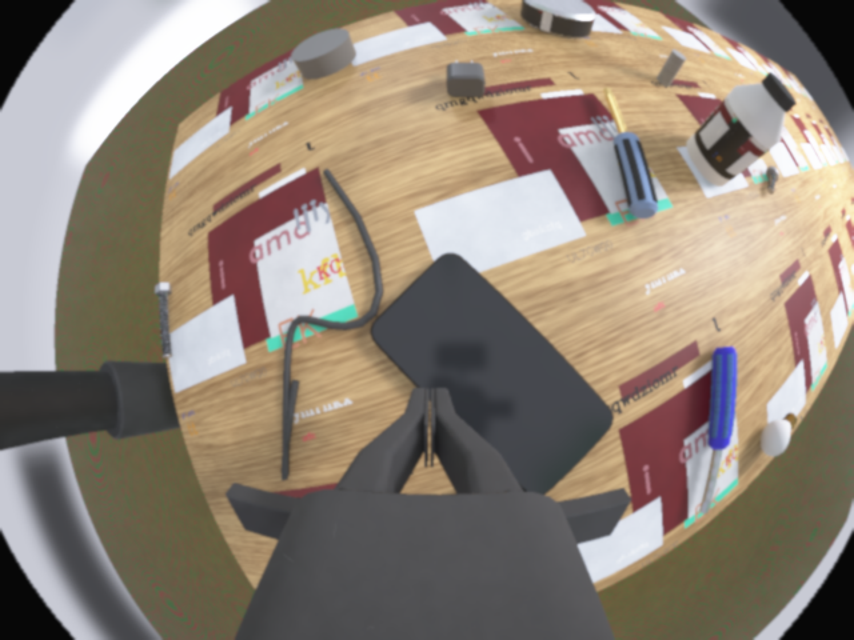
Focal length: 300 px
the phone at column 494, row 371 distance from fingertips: 4.9 centimetres
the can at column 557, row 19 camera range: 16.7 centimetres
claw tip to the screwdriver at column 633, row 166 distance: 19.9 centimetres
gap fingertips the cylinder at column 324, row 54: 30.7 centimetres
